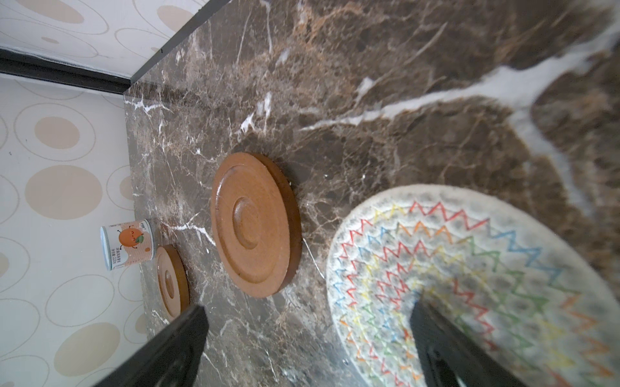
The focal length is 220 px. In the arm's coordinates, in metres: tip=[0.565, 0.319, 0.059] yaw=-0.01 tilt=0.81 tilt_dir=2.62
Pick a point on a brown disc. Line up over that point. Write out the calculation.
Brown disc: at (255, 211)
Going straight down, the gripper lands at: (347, 286)
Error right in the image: about -0.083 m
Error up in the image: about 0.028 m
Image right, in the arm's axes = (cos(yaw), sin(yaw)) = (cos(-0.01), sin(-0.01)) = (1.000, -0.010)
Image up, in the arm's axes = (-sin(yaw), cos(yaw)) = (0.010, 1.000)
Move = error right * image right + error up * image up = -0.083 * (1.000, -0.010) + 0.028 * (0.010, 1.000) = (-0.083, 0.029) m
Target = tip + move = (0.565, 0.319) + (-0.083, 0.029) = (0.482, 0.348) m
Length of the move = sqrt((-0.083)^2 + 0.029^2) = 0.088 m
Lined up before moving (within 0.02 m)? 0.088 >= 0.02, so no
